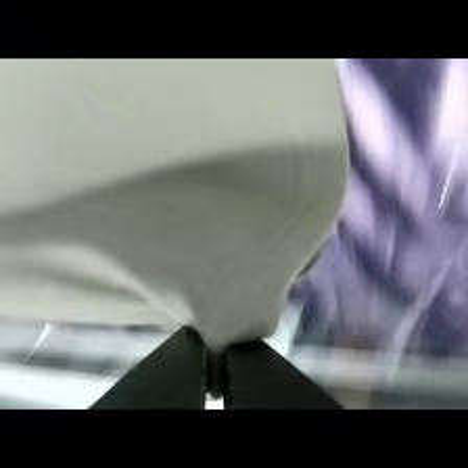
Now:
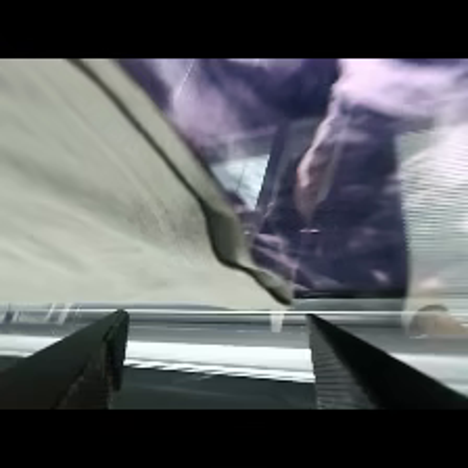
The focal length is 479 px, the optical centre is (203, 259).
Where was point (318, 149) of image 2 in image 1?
out of view
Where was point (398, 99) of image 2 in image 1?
out of view
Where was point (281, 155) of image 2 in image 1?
out of view
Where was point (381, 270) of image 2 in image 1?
out of view
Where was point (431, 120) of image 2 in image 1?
out of view
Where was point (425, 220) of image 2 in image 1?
out of view
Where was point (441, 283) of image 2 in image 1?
out of view
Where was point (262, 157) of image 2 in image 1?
out of view
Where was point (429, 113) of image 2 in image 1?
out of view
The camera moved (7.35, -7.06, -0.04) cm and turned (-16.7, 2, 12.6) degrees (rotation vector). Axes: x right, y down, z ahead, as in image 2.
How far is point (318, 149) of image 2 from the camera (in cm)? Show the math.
In image 1: out of view, so can't triangulate
Depth ≈ 16.3 cm
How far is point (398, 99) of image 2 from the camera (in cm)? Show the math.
In image 1: out of view, so can't triangulate
Depth ≈ 14.2 cm
